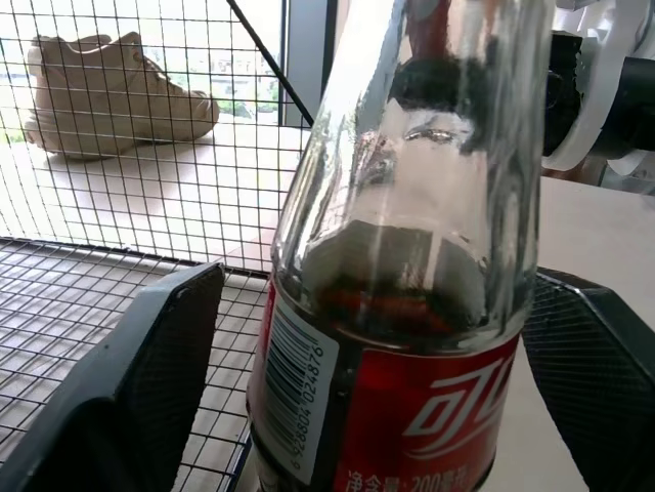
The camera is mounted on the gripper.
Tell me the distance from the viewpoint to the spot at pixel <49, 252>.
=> approx. 27.7 cm
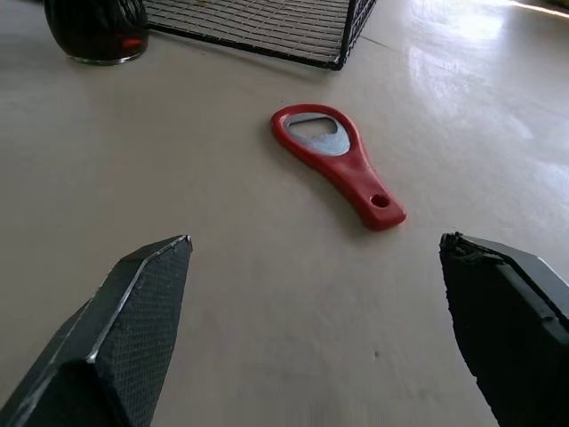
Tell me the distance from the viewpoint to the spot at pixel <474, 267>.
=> approx. 8.0 cm
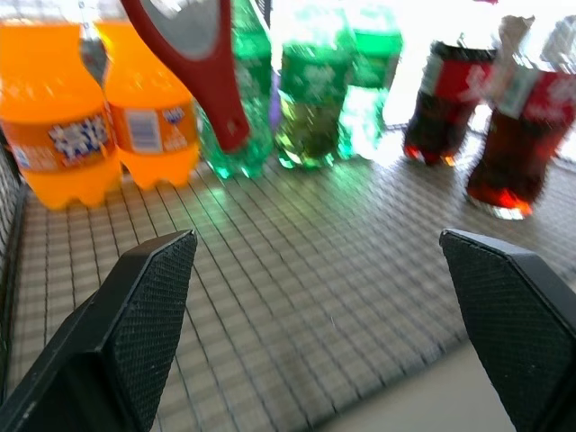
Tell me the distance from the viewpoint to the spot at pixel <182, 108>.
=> approx. 25.0 cm
